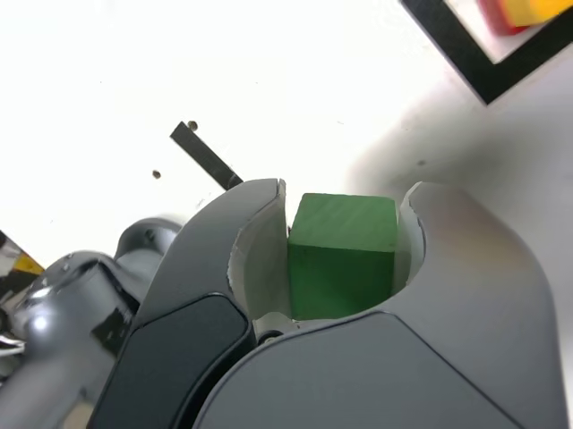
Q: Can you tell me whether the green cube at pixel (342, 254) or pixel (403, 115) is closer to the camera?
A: The green cube at pixel (342, 254).
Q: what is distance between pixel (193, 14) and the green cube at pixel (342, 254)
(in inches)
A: 8.7 in.
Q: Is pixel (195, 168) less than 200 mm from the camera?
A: No.
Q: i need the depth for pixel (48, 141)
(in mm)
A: 337 mm.
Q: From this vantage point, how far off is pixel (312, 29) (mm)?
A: 232 mm.
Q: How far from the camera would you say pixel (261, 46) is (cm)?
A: 24.5 cm.
